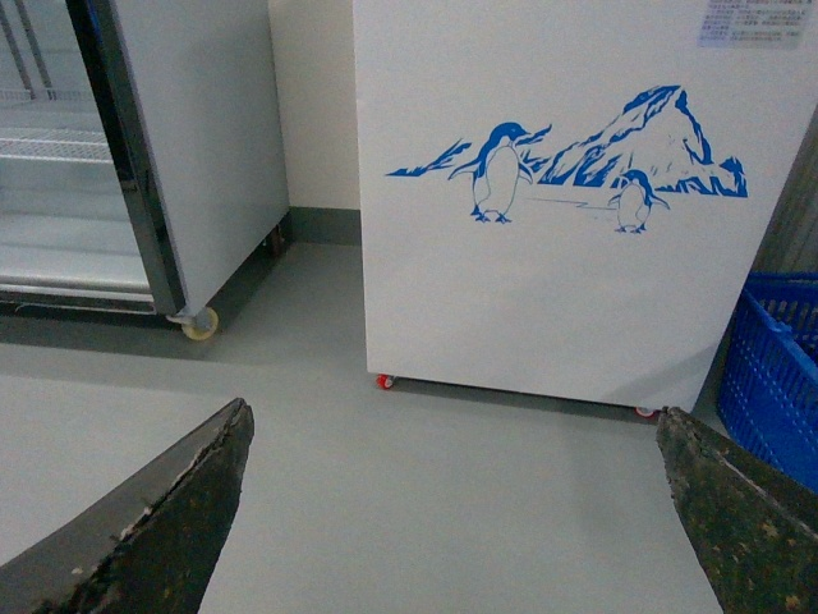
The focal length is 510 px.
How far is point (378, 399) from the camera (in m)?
0.891
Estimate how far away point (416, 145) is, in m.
0.611
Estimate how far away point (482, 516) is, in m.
0.704
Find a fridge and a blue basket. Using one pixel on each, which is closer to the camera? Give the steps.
Fridge: at (578, 160), depth ~ 59.3 cm
Blue basket: at (768, 397), depth ~ 69.2 cm
Depths: 59.3 < 69.2
Answer: fridge
